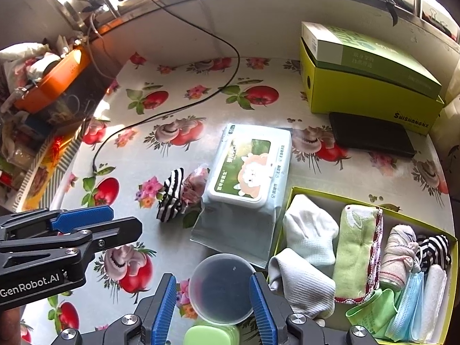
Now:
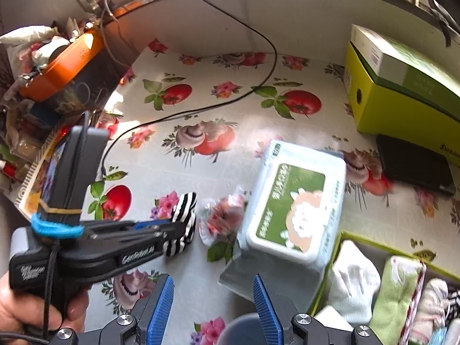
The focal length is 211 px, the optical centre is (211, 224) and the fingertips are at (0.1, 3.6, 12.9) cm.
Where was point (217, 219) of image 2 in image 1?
[188, 191]
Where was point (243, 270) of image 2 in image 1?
[208, 224]
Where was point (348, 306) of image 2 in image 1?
[307, 248]
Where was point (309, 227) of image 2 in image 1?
[257, 179]
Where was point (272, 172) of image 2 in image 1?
[227, 145]
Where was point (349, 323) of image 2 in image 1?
[311, 264]
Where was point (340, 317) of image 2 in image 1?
[302, 259]
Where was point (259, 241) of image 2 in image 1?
[217, 194]
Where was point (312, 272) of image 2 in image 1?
[264, 215]
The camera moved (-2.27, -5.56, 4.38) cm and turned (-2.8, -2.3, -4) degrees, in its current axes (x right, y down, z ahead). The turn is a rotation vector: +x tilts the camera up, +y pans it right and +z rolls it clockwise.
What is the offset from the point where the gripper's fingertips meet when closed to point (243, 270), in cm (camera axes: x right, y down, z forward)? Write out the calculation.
In image 1: (208, 224)
Lens distortion: small
Corrected for the turn = (208, 224) rotated by (2.8, 2.3, 4) degrees = (217, 214)
Parallax in y = 214 - 270 = -56 px
Pixels from centre = 214 - 224 = -10 px
Depth = (focal length · move down - pixels from centre · move ahead) / parallax = (211 · (-5.56) - (-10) · 4.38) / (-56) = (-1173.16 - (-43.8)) / (-56) = -1129.36 / (-56) = 20.2 cm
Right of the camera = (x - centre x) · depth / focal length = (243 - 211) · 20.2 / 211 = 3.1 cm
Down from the camera = (y - centre y) · depth / focal length = (270 - 224) · 20.2 / 211 = 4.4 cm
From the fingertips = (right, down, depth) - fingertips = (3.1, 4.4, 20.2) - (0.1, 3.6, 12.9) = (3.0, 0.8, 7.3) cm
Between the fingers? no
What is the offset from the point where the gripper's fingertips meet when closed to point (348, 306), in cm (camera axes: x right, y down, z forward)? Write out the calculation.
In image 1: (307, 248)
Lens distortion: too large to triangulate
Depth by eye ≈ 15.8 cm
Right of the camera ≈ 13.0 cm
Down from the camera ≈ 7.8 cm
From the fingertips = (right, down, depth) - fingertips = (13.0, 7.8, 15.8) - (0.1, 3.6, 12.9) = (12.9, 4.2, 2.9) cm
Between the fingers? no
